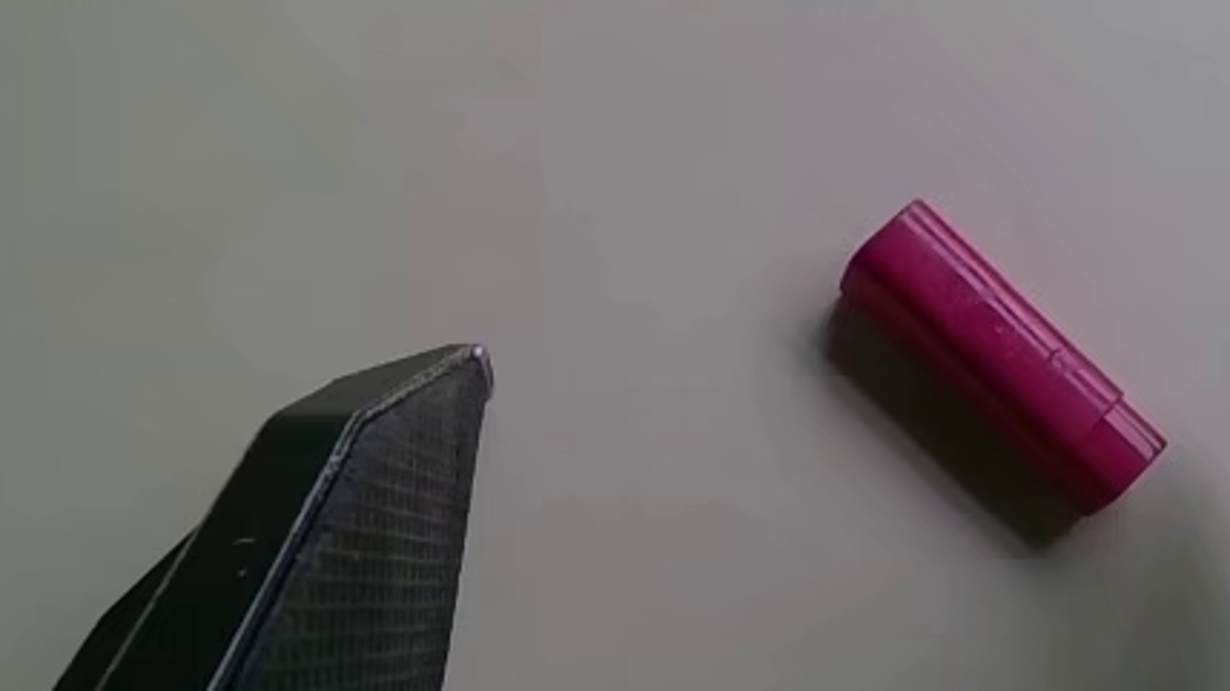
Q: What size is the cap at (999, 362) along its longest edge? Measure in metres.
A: Approximately 0.033 metres.
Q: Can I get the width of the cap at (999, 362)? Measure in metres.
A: Just about 0.010 metres.
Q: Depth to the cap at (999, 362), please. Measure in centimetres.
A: Close to 10.4 centimetres.
